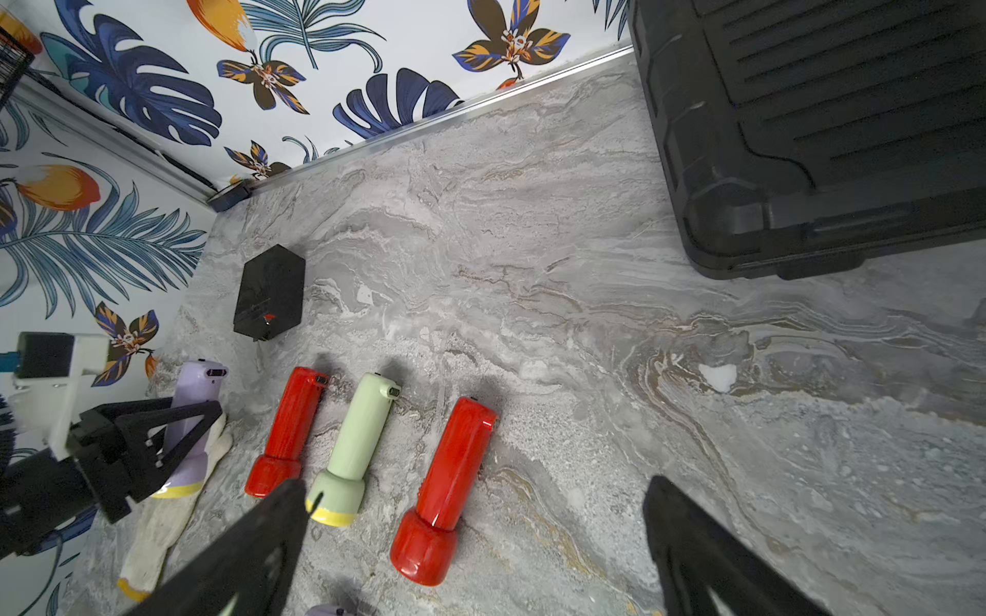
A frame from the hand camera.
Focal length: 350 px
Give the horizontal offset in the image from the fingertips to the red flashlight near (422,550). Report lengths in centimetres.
For the red flashlight near (422,550): 4.0 centimetres left.
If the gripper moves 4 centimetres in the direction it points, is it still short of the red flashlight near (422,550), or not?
yes
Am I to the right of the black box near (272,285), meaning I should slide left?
yes
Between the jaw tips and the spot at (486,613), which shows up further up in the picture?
In the picture, the jaw tips appear further up.
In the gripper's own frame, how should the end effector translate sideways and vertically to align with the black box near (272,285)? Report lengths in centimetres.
It's 26.4 centimetres left and 9.0 centimetres down.
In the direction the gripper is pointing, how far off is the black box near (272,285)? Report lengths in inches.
13.2 inches or so.
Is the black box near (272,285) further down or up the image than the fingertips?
The black box near (272,285) is further up in the image.
